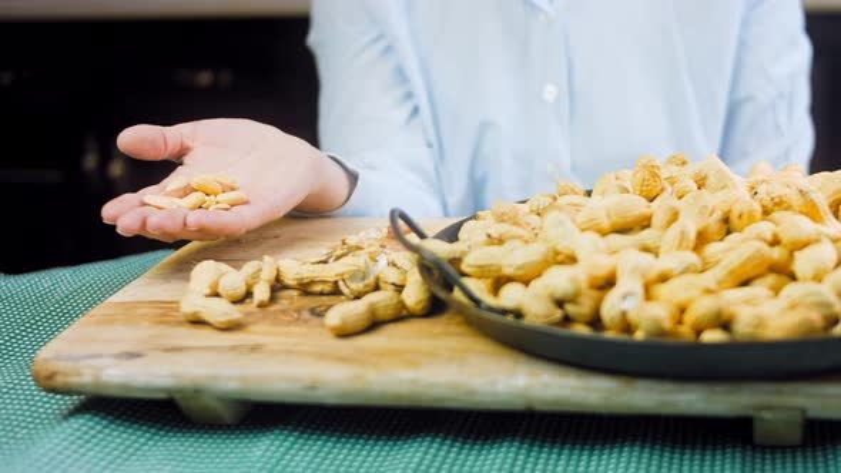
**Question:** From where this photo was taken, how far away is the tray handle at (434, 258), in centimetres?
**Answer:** 82.8 centimetres.

